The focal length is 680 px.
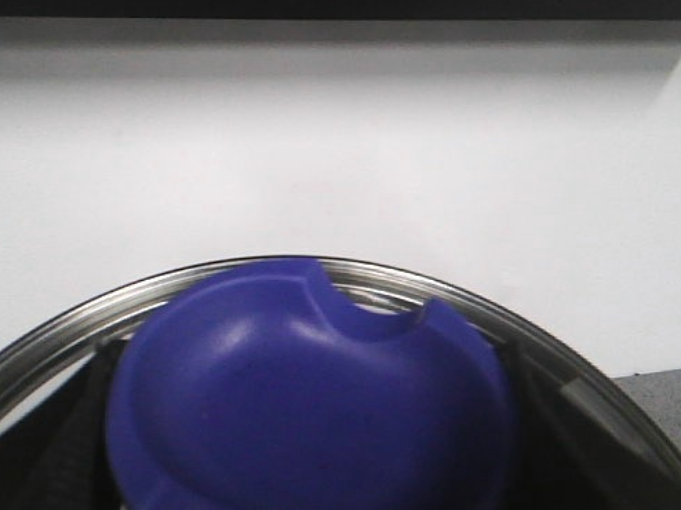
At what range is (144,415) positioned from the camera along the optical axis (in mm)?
94

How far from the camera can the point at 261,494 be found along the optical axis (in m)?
0.09

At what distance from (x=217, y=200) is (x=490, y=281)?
0.20m

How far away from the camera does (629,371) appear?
0.57 meters

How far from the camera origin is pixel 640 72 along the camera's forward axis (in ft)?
1.43

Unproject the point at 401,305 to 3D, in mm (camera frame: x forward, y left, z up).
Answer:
(236, -21, -17)

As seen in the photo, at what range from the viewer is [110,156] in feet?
1.21

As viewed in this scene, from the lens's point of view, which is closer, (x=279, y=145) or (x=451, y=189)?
(x=279, y=145)

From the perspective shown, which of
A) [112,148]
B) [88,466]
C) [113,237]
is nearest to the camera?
[88,466]

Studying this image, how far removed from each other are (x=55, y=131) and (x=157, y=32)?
7.6 centimetres

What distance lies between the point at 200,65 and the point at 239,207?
89 millimetres

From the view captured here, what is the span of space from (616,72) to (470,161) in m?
0.11

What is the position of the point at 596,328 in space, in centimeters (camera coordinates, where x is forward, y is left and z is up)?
(53.4, -19.4, -5.5)

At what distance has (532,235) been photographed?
0.47 m

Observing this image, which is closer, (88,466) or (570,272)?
(88,466)

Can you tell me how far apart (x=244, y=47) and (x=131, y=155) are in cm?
8.7

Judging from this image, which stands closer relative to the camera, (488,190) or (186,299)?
(186,299)

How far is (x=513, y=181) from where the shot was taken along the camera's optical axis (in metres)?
0.45

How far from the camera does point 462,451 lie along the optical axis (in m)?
0.10

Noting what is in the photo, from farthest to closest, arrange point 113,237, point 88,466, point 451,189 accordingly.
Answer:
point 451,189, point 113,237, point 88,466

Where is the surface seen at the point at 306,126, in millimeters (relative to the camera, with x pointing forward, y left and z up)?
(394, 20, 76)

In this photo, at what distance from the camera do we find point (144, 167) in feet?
1.24

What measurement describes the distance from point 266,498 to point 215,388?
0.69 inches
